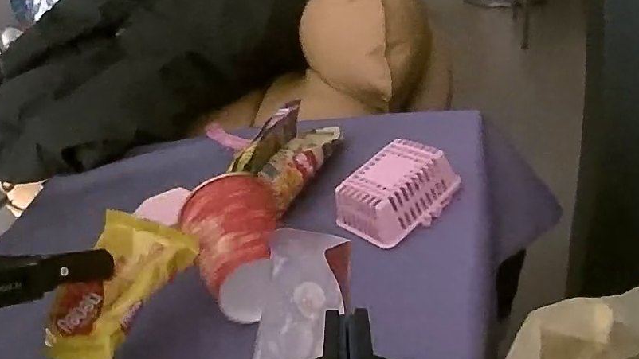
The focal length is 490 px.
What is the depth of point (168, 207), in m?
0.380
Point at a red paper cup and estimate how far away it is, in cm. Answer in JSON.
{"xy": [230, 212], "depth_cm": 29.7}
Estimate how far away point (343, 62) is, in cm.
58.0
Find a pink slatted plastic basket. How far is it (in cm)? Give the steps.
Position in the image: (408, 183)
Opposite edges: (368, 161), (420, 224)
Size in pixels = sqrt((420 - 368)^2 + (224 - 161)^2) = 82 px
Actual size: about 5.9 cm
Depth = focal length * actual size / size in pixels = 490 * 5.9 / 82 = 35.3 cm
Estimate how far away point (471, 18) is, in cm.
247.9
